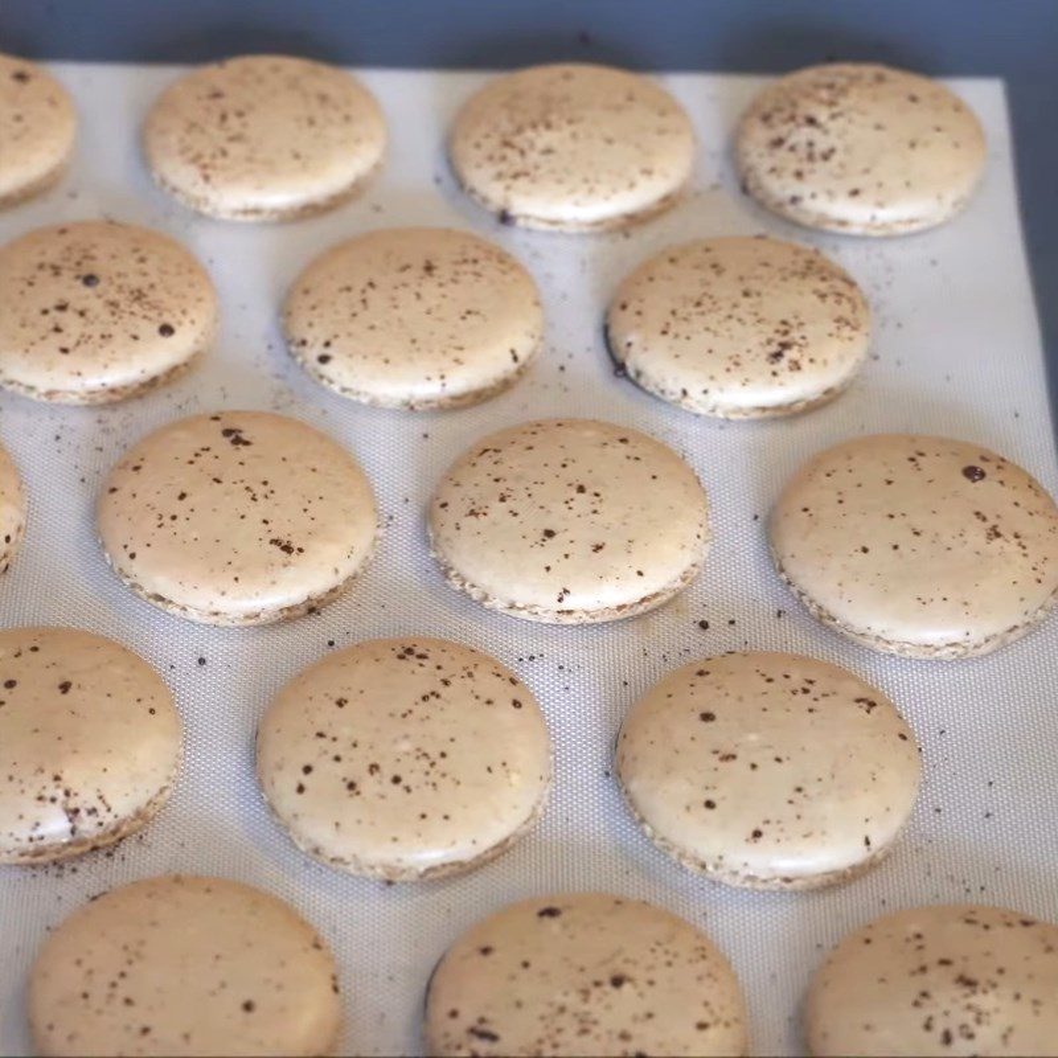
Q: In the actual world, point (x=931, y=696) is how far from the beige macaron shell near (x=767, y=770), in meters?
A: approx. 0.031 meters
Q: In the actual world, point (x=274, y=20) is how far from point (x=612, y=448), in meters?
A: approx. 0.123 meters
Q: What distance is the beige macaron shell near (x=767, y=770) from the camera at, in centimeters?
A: approx. 33.5 centimeters
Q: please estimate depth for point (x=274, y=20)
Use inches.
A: approx. 17.4 inches
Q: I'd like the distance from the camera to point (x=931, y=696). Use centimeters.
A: approx. 35.1 centimeters
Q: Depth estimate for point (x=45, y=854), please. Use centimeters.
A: approx. 32.9 centimeters
